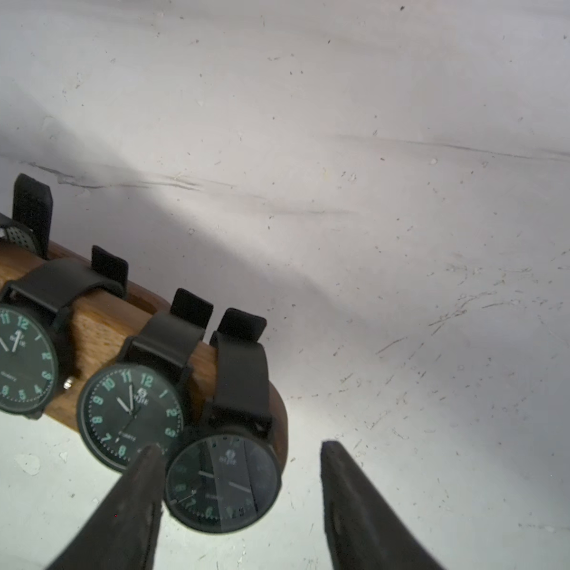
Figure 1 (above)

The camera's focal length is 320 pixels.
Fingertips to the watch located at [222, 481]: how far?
Around 1.5 cm.
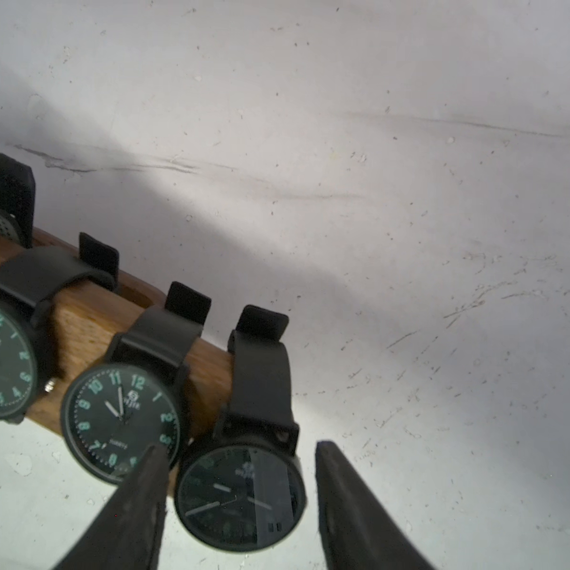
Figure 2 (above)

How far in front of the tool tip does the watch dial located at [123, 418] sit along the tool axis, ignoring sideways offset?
Around 0.6 cm.
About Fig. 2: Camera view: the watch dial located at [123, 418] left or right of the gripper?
Left.
